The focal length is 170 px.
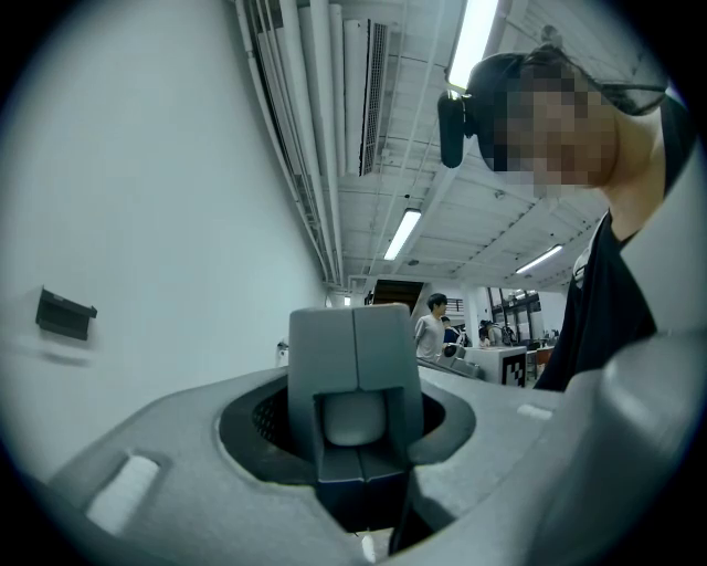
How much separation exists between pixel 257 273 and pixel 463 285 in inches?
167.68

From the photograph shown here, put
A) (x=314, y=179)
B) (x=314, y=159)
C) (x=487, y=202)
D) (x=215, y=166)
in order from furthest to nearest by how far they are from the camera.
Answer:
(x=487, y=202) → (x=314, y=179) → (x=314, y=159) → (x=215, y=166)

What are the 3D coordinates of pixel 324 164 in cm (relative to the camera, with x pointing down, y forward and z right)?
(-105.5, 133.4, -22.0)

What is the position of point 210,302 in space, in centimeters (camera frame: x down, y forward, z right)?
(11.8, 74.2, -73.6)

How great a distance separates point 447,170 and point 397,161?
0.528 m

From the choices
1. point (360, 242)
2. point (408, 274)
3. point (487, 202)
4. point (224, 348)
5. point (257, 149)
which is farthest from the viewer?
point (408, 274)

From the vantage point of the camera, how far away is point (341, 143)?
1158 mm

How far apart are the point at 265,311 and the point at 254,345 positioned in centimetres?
31.5

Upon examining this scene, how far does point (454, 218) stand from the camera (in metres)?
2.155

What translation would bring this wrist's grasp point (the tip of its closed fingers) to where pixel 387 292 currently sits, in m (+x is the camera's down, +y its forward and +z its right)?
(0.247, 3.969, 0.948)

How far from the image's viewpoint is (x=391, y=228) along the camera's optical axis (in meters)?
2.531

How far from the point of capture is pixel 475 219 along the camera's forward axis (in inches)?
82.42

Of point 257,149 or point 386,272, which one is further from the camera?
point 386,272

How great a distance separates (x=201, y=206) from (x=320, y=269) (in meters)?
2.902

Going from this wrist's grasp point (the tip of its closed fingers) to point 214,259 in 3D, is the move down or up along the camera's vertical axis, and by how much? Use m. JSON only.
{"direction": "up", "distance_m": 0.168}

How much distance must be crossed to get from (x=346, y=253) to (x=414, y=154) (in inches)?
87.32

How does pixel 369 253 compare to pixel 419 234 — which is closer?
pixel 419 234

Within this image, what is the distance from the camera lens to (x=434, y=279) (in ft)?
12.048

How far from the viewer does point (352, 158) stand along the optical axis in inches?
52.80

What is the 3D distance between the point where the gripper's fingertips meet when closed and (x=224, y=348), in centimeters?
110.7

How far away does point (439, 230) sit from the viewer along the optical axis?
2.454 meters

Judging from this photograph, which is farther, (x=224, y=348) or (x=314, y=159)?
(x=314, y=159)

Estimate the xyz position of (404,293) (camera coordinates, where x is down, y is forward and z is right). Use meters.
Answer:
(0.333, 4.081, 1.415)

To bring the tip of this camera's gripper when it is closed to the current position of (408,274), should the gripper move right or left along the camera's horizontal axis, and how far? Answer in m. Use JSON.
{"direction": "right", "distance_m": 1.391}

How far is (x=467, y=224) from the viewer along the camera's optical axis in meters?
2.235

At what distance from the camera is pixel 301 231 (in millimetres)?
2184

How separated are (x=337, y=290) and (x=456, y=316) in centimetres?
303.5
